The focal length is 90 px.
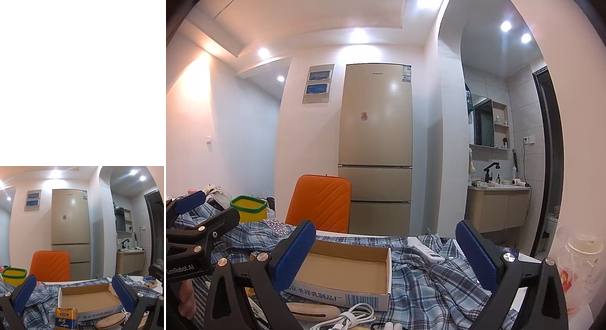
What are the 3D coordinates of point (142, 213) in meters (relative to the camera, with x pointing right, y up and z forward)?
(1.516, 0.861, 1.747)

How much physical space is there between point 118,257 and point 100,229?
1.906 feet

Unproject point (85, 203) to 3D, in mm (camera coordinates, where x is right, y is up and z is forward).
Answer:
(65, 646, 1181)

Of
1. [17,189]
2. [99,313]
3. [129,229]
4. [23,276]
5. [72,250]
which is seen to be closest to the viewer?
[99,313]

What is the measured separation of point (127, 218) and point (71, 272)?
5.972 feet

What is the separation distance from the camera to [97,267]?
1.599 m

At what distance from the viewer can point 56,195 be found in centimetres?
106.4

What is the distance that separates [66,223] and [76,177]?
1339 millimetres

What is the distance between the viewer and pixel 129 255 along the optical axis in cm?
145.8

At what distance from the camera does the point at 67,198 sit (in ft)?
3.632

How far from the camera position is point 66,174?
56.14 inches

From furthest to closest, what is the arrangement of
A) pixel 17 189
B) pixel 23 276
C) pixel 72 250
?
1. pixel 17 189
2. pixel 72 250
3. pixel 23 276

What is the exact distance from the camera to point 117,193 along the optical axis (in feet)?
6.336

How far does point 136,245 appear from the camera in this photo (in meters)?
1.904

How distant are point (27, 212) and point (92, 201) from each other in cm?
132.2

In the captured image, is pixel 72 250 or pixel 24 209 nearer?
pixel 72 250

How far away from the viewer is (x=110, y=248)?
1.380 meters

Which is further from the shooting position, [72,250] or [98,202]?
[98,202]

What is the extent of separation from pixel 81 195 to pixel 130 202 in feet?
5.689

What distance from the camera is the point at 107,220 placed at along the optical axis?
1358 millimetres

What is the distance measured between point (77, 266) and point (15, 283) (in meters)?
0.901

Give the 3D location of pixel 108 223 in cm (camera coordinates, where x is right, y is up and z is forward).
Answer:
(42.2, 38.6, 136.1)

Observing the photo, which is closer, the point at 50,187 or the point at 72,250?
the point at 72,250
